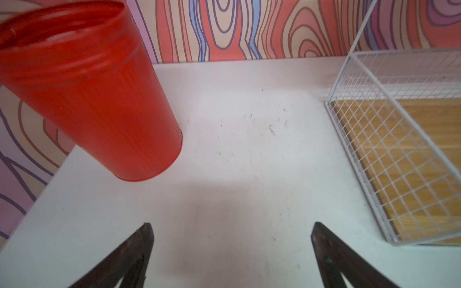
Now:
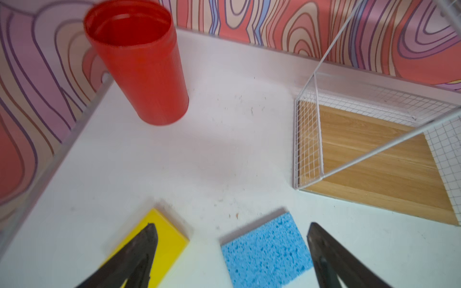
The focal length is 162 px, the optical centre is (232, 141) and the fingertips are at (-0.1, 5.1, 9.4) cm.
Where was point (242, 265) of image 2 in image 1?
out of view
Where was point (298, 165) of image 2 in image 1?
[378, 197]
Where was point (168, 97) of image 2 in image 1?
[145, 132]
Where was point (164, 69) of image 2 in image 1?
[125, 85]
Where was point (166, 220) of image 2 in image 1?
out of view
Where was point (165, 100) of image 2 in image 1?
[141, 137]
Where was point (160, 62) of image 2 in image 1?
[116, 67]
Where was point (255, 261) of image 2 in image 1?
out of view
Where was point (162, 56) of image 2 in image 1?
[117, 57]
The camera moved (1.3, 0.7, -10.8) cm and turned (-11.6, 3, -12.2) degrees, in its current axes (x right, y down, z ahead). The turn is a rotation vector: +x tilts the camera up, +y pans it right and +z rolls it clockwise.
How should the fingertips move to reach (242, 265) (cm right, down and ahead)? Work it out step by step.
Same point in image 1: out of view, so can't triangulate
Depth by eye ~ 23.3 cm
Right of the camera ~ 1.5 cm
Down from the camera ~ 16.7 cm
Offset = (right, down, depth) - fingertips = (1.5, 16.7, 23.3) - (-0.1, 5.1, 9.4) = (1.6, 11.6, 13.9) cm
Between the fingers? no
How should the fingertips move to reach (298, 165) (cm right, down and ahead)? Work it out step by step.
Same point in image 1: (378, 197)
Lens distortion: small
Without the rotation = (378, 197) rotated by (11.6, -3, 12.2) degrees = (345, 186)
Shift in x = 345 - 298 = 47 px
Pixels from centre = 345 - 232 = 113 px
Depth = (focal length * move right - pixels from centre * move ahead) / shift = (162 * 1.3 - 113 * (-10.8)) / 47 = (210.6 - (-1220.4)) / 47 = 1431 / 47 = 30.4 cm
Right of the camera ~ 12.4 cm
Down from the camera ~ 4.3 cm
Offset = (right, down, depth) - fingertips = (12.4, 4.3, 30.4) - (-0.1, 5.1, 9.4) = (12.5, -0.8, 21.0) cm
Between the fingers? no
